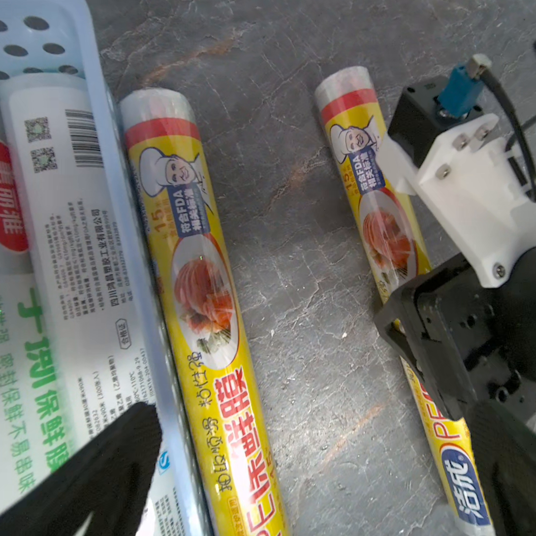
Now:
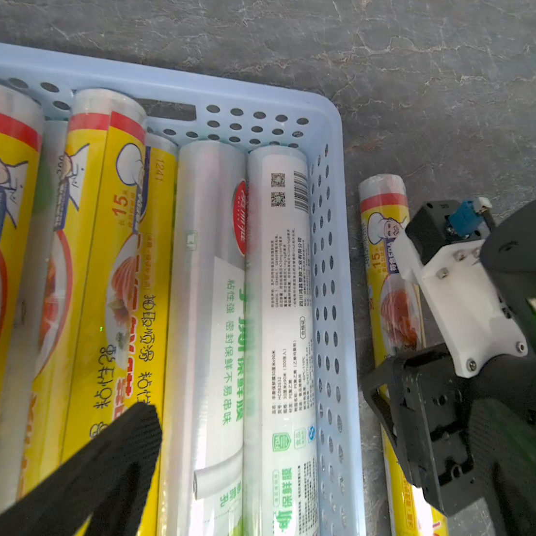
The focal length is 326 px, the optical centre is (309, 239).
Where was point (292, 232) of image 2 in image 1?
[79, 204]
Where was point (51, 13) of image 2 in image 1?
out of view
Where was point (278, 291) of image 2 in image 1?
[70, 296]
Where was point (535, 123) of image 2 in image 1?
out of view
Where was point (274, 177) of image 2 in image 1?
[30, 126]
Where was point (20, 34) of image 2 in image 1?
out of view
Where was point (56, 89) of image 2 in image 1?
out of view
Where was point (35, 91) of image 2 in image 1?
out of view
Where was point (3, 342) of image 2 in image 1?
out of view
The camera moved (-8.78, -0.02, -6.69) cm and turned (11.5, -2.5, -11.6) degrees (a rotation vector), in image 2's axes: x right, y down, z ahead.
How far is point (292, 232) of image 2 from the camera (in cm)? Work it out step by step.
In image 1: (79, 204)
Lens distortion: small
Corrected for the turn = (79, 204) rotated by (-11.5, 2.5, 11.6) degrees = (107, 227)
Parallax in x = 107 - 292 = -185 px
Pixels from centre = 107 - 309 = -202 px
Depth = (focal length · move right - pixels from centre · move ahead) / parallax = (326 · (-8.78) - (-202) · (-6.69)) / (-185) = (-2862.28 - 1351.38) / (-185) = -4213.66 / (-185) = 22.8 cm
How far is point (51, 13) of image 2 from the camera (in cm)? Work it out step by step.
In image 1: out of view, so can't triangulate
Depth by eye ≈ 26.1 cm
